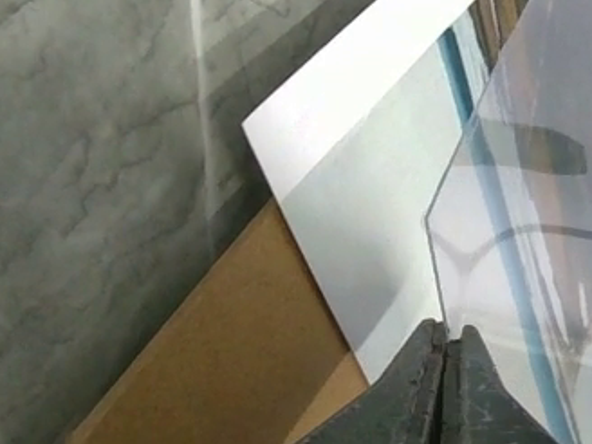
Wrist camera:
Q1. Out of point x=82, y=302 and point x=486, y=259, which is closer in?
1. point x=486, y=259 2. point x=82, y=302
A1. 2

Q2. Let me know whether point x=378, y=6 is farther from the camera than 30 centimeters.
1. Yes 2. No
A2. 2

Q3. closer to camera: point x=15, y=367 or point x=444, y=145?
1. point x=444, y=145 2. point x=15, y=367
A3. 2

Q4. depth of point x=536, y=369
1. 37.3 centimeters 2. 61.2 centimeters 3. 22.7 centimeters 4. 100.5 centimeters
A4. 3

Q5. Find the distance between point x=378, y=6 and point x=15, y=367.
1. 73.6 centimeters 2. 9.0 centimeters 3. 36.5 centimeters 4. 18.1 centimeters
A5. 2

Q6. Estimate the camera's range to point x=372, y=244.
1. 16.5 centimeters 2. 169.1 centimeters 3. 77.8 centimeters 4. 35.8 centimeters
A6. 1

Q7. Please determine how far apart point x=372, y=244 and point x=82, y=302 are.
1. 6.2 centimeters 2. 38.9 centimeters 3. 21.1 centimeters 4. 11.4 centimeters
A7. 1

